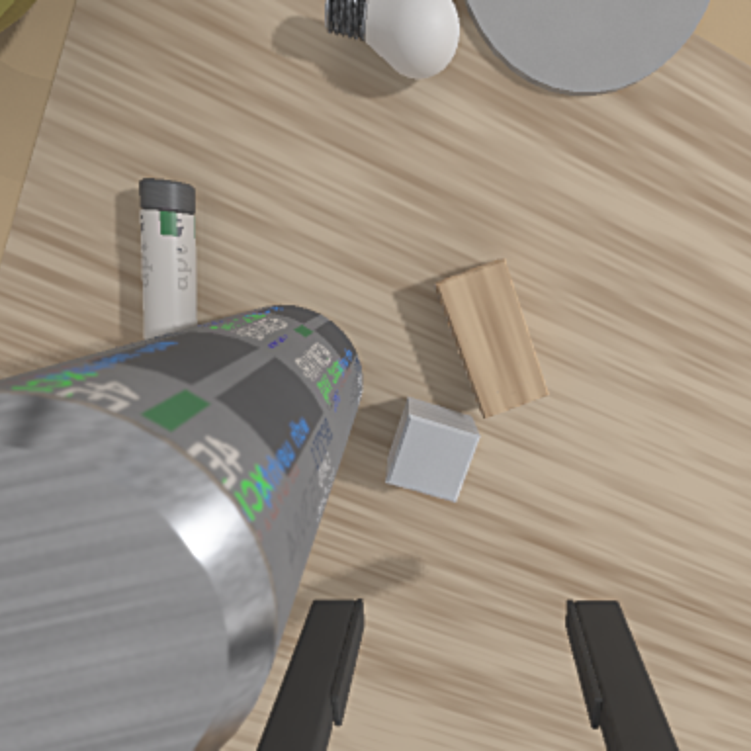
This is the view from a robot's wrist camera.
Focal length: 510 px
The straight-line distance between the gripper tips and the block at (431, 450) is 5.0cm.
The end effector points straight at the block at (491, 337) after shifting 0.9cm to the right and 7.5cm up.
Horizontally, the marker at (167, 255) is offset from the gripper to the left.
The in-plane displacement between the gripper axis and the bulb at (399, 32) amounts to 2.0cm to the left and 16.3cm up.
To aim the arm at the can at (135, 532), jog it 3.5cm to the left and 8.4cm up.
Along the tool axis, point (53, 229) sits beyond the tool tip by 4.6cm.
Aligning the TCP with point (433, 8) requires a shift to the left.
